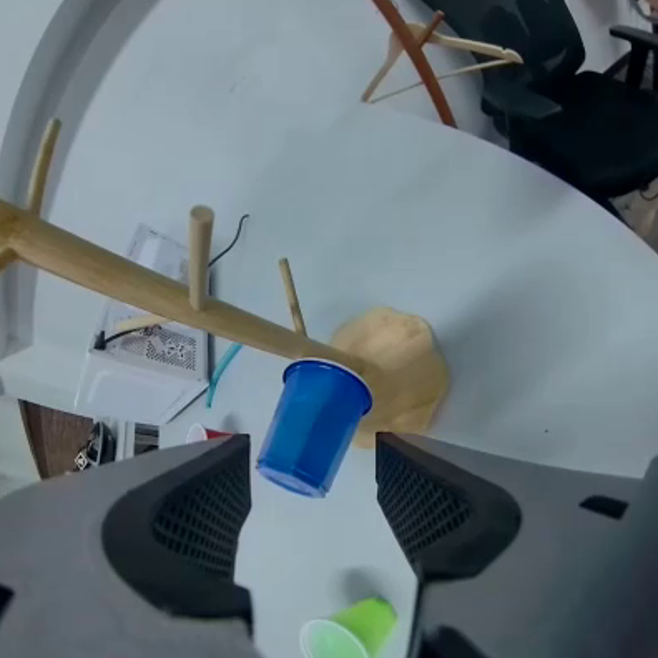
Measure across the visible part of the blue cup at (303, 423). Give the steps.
Physical size ≈ 5.2 cm
Opposite edges: (274, 411), (349, 443)
Size in the image = √((349 - 274)² + (443 - 411)²) = 82 px
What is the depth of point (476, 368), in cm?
20.7
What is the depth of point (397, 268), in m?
0.31
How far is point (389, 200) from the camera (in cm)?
35.6
